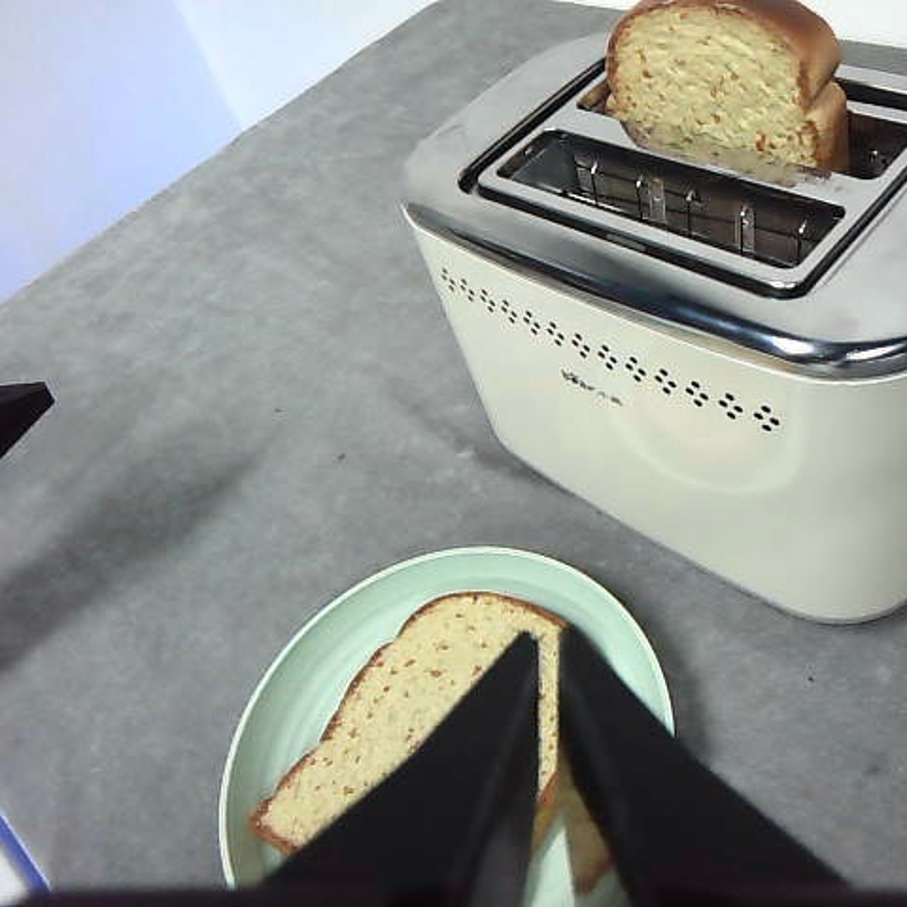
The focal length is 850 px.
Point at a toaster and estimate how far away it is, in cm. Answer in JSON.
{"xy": [766, 363], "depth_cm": 27.2}
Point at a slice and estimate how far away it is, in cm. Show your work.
Pixel: (711, 76)
Opposite edges: (609, 85), (836, 85)
Size in the image = 836 - 609 = 227 px
Physical size: about 9.1 cm
Distance = focal length * physical size / size in the image = 850 * 9.1 / 227 = 34.1 cm
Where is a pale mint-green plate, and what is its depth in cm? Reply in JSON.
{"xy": [299, 690], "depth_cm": 41.6}
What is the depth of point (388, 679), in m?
0.40
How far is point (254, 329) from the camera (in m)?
0.64
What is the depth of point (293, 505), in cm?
51.6
